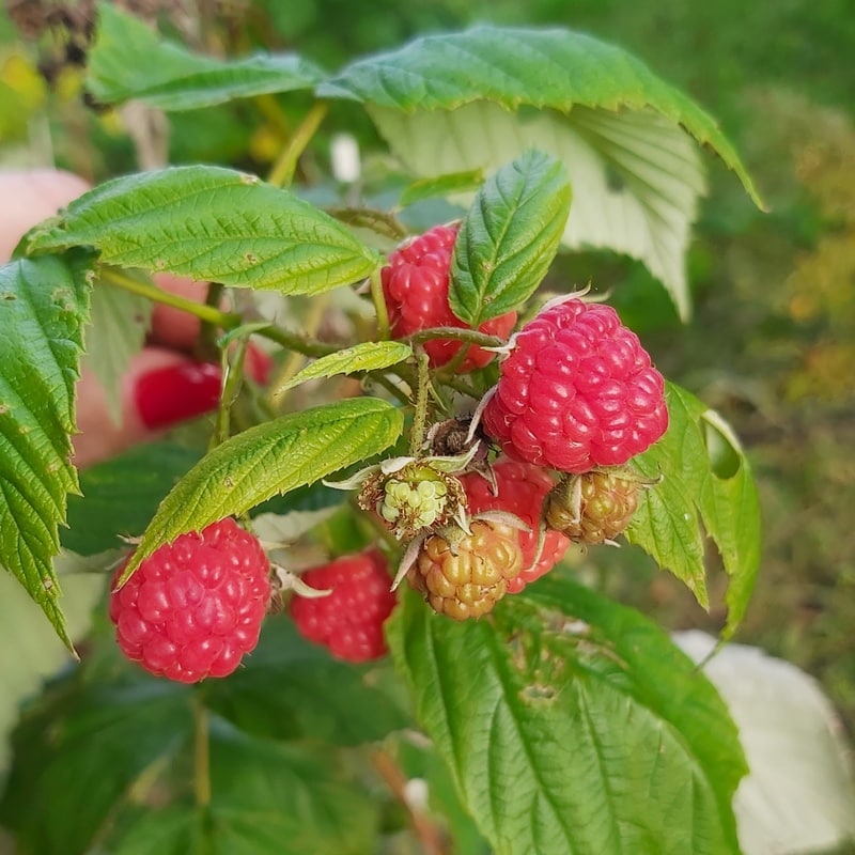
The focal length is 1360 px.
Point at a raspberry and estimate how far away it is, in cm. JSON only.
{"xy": [577, 392], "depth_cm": 13.4}
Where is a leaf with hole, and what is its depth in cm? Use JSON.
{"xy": [699, 500], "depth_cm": 15.2}
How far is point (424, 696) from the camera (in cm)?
16.1
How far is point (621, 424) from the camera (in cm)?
13.3
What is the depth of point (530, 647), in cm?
16.5
